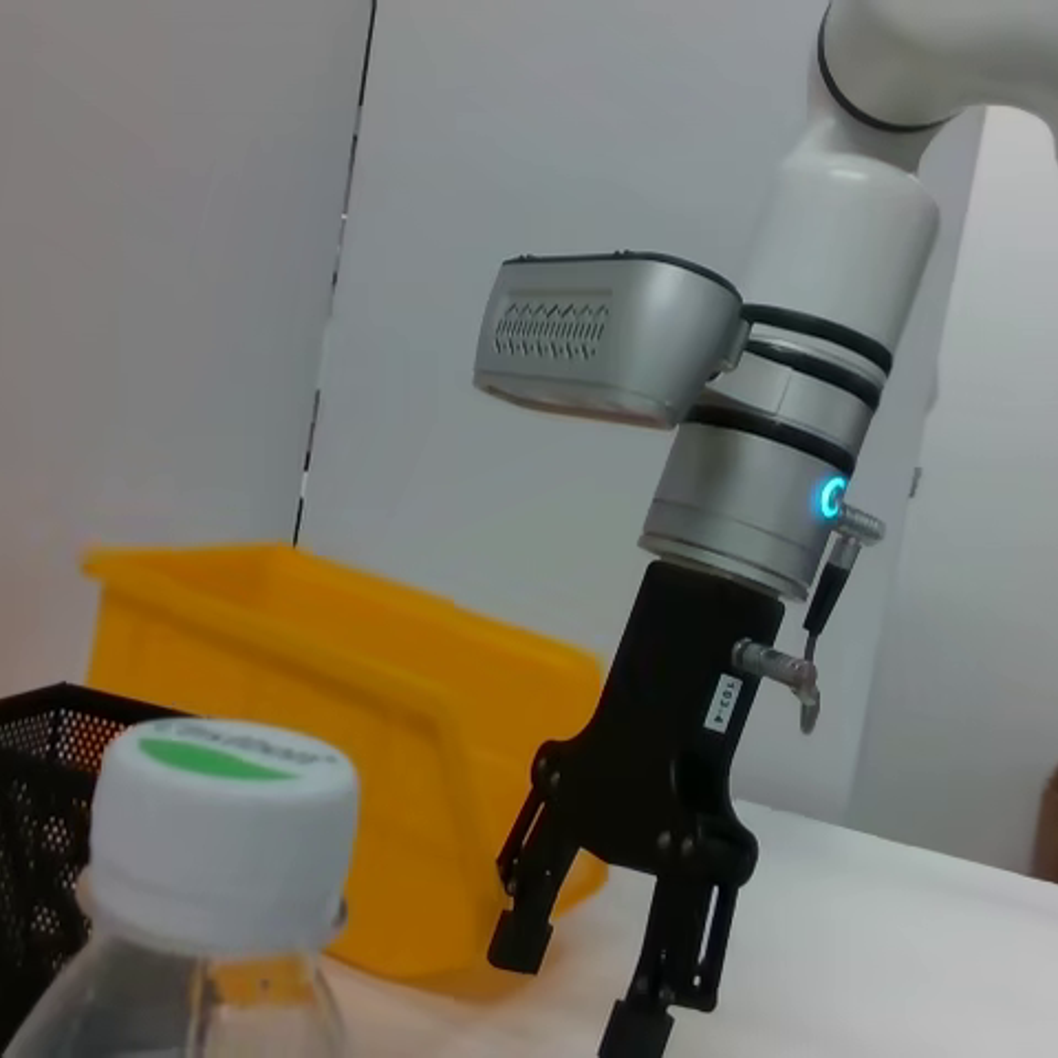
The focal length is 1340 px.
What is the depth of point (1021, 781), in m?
2.589
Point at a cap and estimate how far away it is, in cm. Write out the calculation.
Position in the image: (221, 816)
Opposite edges: (93, 829), (351, 846)
Size in the image = √((351 − 93)² + (846 − 829)²) = 259 px
True size ≈ 2.9 cm
Depth = focal length × true size ÷ size in the image = 1340 × 2.9 ÷ 259 = 15.0 cm
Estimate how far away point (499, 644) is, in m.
0.646
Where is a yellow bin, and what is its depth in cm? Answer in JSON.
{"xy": [437, 695], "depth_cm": 49.2}
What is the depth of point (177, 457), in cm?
82.9
